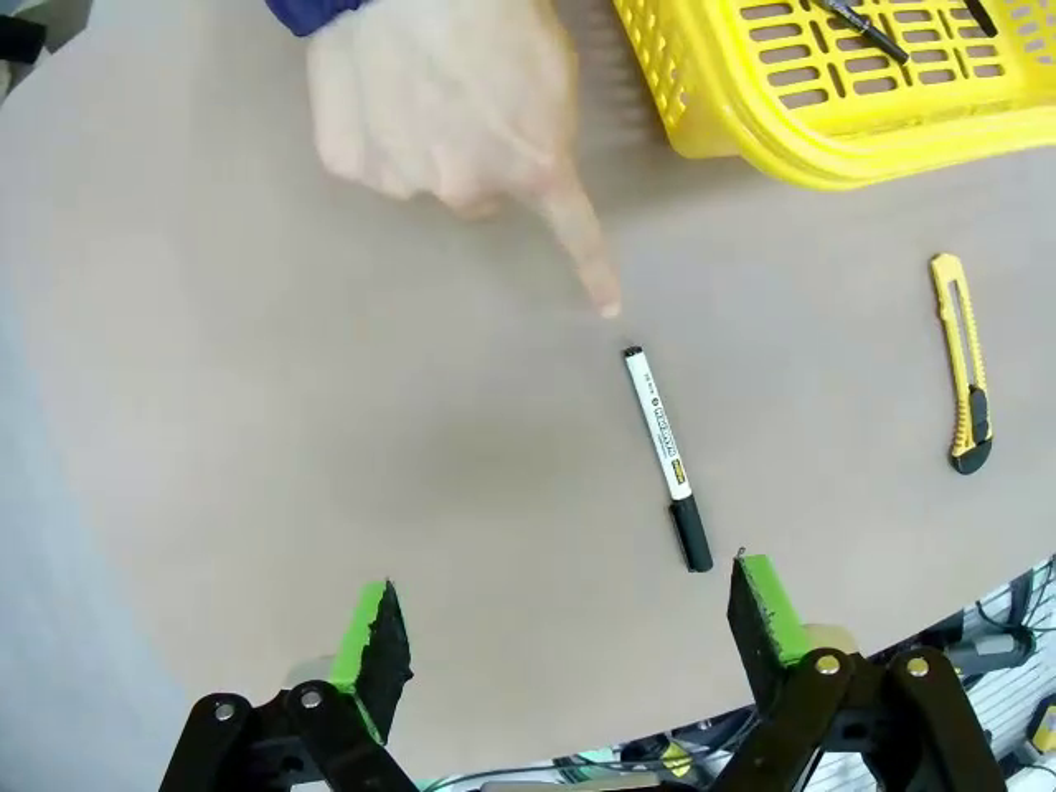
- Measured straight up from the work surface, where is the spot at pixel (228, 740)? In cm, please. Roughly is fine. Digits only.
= 25
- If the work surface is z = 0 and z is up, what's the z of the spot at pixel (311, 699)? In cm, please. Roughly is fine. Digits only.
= 24
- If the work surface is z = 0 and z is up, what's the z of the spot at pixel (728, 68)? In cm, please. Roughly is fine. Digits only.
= 19
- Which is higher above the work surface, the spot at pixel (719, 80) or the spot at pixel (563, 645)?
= spot at pixel (719, 80)
